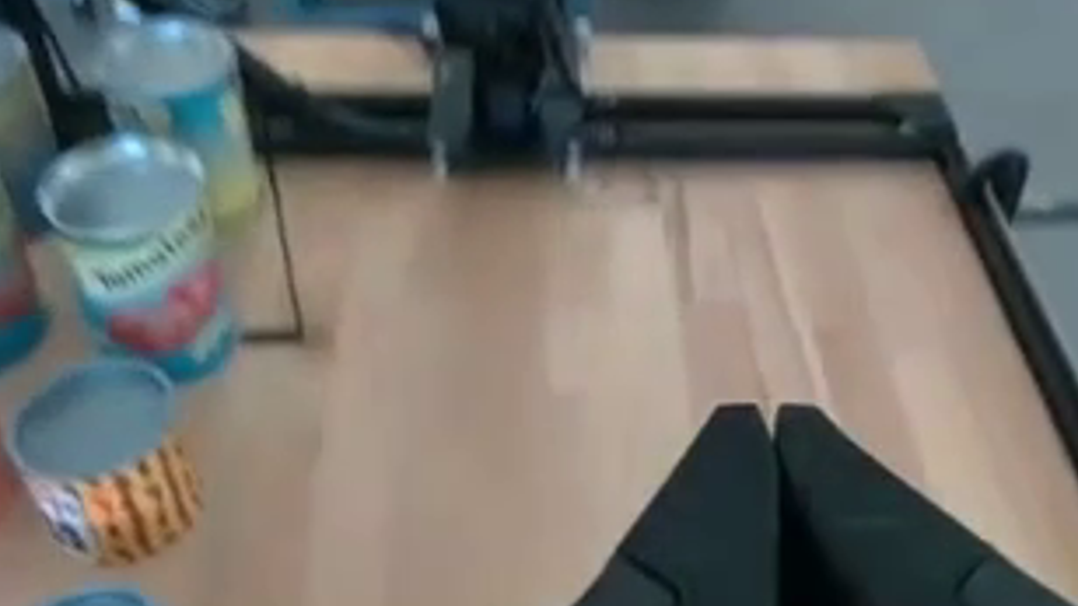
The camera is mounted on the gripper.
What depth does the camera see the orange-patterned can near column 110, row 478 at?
Roughly 432 millimetres.
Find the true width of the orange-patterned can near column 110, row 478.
About 58 millimetres, judging by the image.
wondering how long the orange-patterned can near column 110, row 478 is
Best guess, 82 millimetres.
